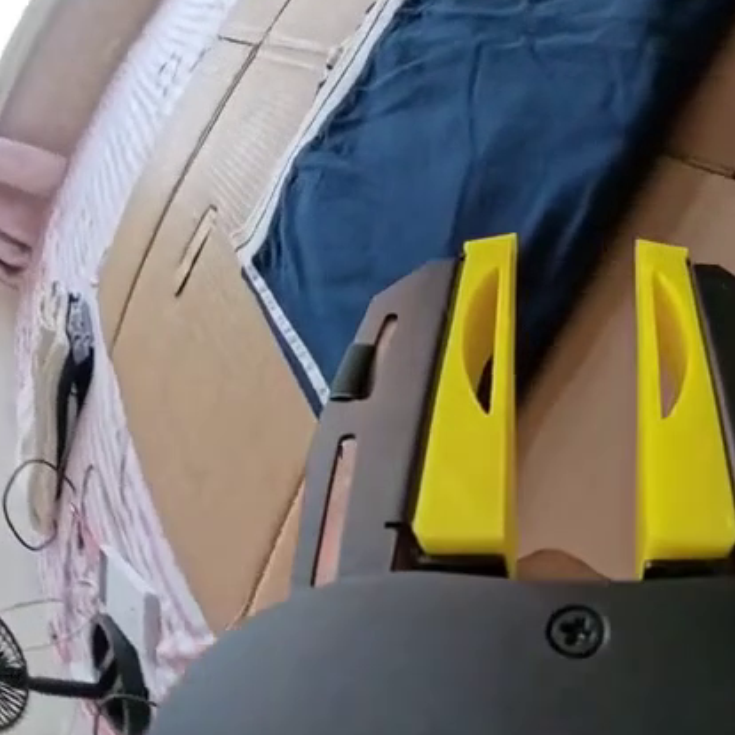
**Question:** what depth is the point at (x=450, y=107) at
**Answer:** 14.2 inches

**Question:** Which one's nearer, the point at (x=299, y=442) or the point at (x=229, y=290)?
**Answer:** the point at (x=299, y=442)

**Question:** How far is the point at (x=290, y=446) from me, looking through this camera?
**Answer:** 18.8 inches

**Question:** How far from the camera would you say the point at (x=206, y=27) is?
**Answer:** 47.9 inches

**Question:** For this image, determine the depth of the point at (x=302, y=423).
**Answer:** 18.4 inches

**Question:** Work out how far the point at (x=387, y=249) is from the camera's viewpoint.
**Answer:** 14.4 inches

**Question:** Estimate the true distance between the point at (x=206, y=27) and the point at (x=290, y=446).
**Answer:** 51.1 inches

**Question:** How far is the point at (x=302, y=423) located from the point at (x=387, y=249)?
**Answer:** 7.2 inches

